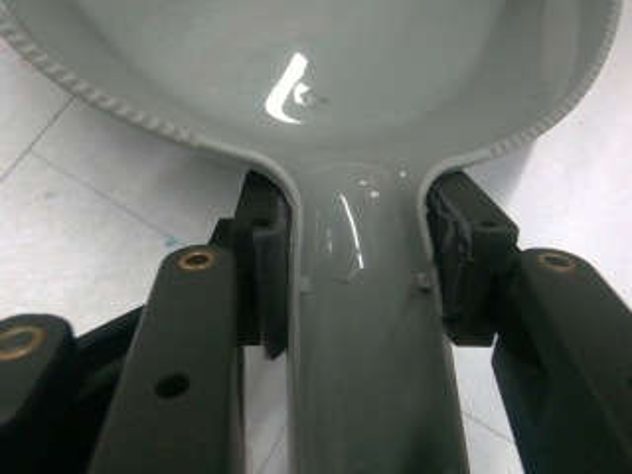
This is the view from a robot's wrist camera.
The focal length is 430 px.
How far off is the bowl seen at [330, 60] from whoever took this picture in centimetres? No need to be exact.
=> 12 centimetres.
From where this photo was taken, how far away is the spot at [437, 451] in centimetres? No need to be exact.
=> 7 centimetres.
how far away is the spot at [303, 455] from the camera in this shot
Measure in centimetres. No need to be exact.
=> 7 centimetres.
is the spot at [508, 70] behind the spot at [550, 249] depth-wise
Answer yes or no.
=> Yes.
How far would I have to move to get from the spot at [20, 283] to the bowl seen at [330, 60] in a straight line in centimetres? No need to be exact.
=> 10 centimetres.
What is the depth value of the spot at [20, 283] in centimetres? No need to be exact.
=> 10 centimetres.
